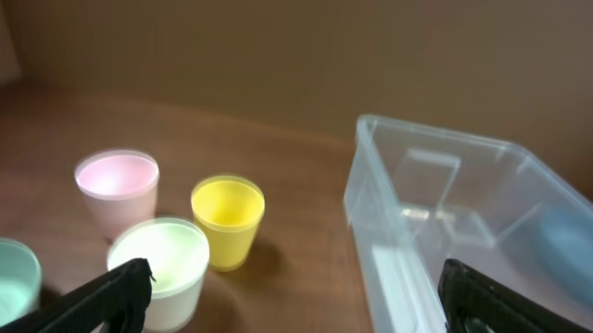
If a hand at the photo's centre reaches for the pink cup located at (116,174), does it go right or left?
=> left
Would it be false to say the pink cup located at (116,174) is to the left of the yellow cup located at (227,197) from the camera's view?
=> no
